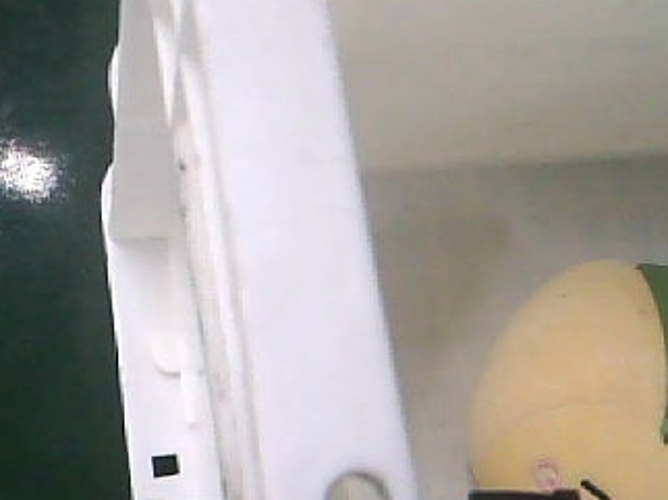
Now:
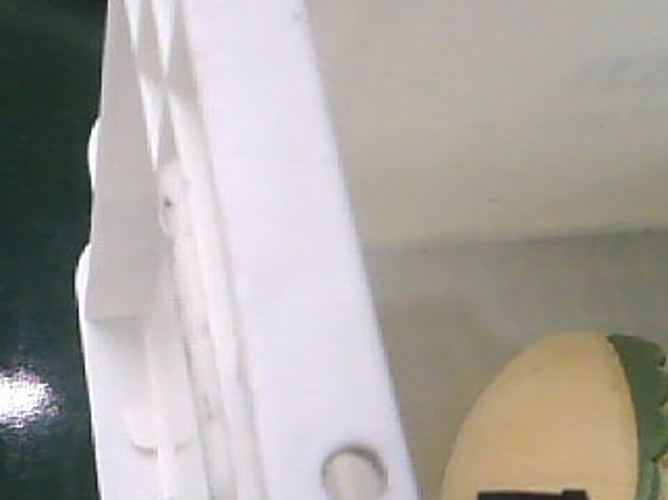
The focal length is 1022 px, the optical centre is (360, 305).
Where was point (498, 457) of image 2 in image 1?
[480, 392]
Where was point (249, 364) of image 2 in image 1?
moved
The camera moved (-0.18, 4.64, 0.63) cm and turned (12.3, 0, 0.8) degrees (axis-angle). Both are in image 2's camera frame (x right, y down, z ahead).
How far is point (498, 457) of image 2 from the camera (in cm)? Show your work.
In image 1: (480, 392)
Lens distortion: small
Without the rotation = (480, 392) rotated by (-12.3, 0, -0.8) degrees = (488, 619)
Parallax in y = 619 - 457 = 162 px
Pixels from centre = 619 - 305 = 314 px
Depth = (focal length · move down - pixels from centre · move ahead) / parallax = (1022 · 4.64 - 314 · 0.63) / 162 = (4742.08 - 197.82) / 162 = 4544.26 / 162 = 28.1 cm
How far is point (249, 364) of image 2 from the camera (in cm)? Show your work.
In image 1: it moved, so can't triangulate
Depth by eye ≈ 10.3 cm
